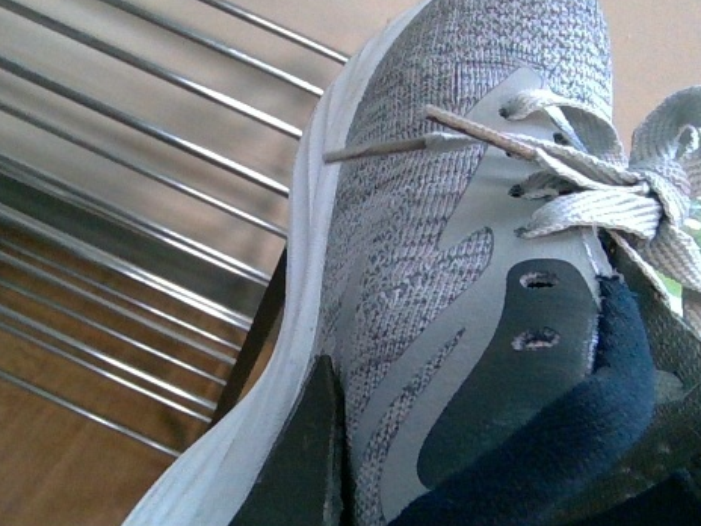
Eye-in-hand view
* **lens-to-point <588, 12> distance:** 0.15 metres
* **farther object (point <692, 129> | point <689, 49>):** point <689, 49>
* **real distance point <692, 129> to point <334, 408>:** 0.08 metres
* **Euclidean point <588, 12>–point <540, 434>:** 0.12 metres
* **camera-nearest of point <334, 408> and point <20, 426>:** point <334, 408>
* **point <540, 434> distance from viewpoint:** 0.06 metres
* **distance camera to point <478, 0>:** 0.15 metres
* **d(point <20, 426>, point <478, 0>):** 0.75 metres
